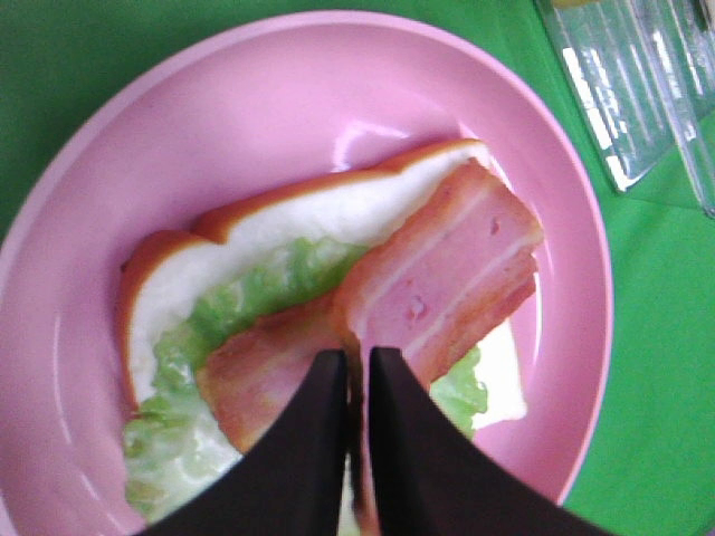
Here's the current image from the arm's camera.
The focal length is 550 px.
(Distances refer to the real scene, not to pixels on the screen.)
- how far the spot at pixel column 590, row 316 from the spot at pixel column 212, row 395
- 15.1cm
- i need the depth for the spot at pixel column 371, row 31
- 16.0cm
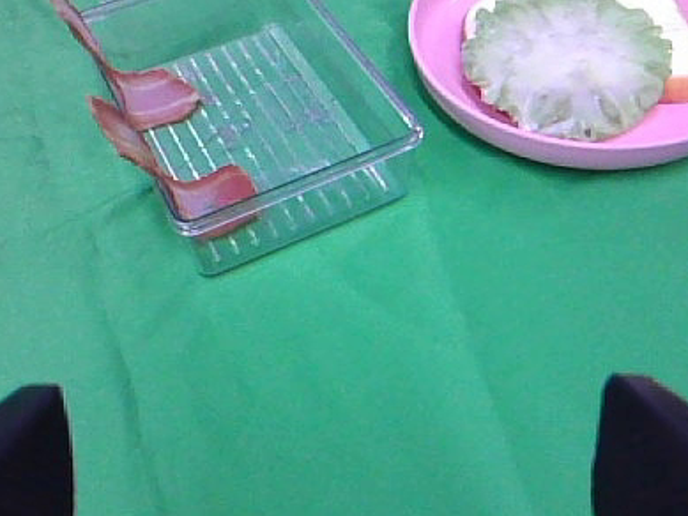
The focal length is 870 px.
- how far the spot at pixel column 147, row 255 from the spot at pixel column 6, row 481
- 36.1cm
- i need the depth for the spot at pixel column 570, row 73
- 48.8cm
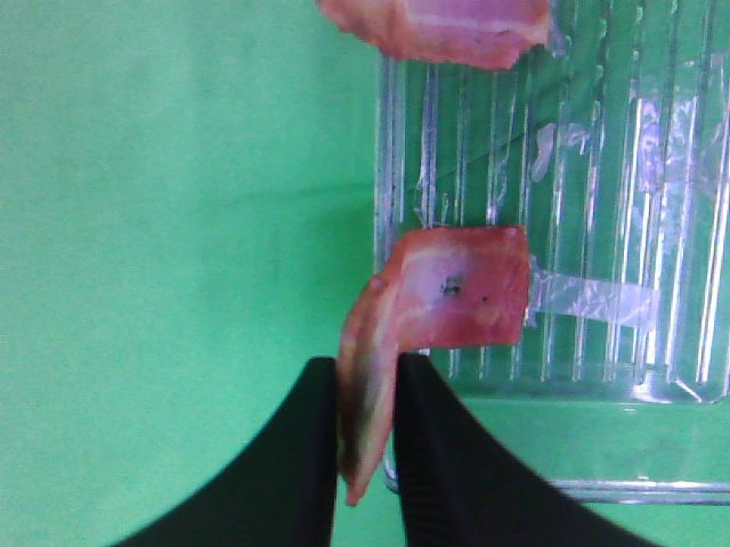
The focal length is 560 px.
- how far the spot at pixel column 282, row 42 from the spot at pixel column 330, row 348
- 10.8cm
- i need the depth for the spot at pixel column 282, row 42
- 18.9cm
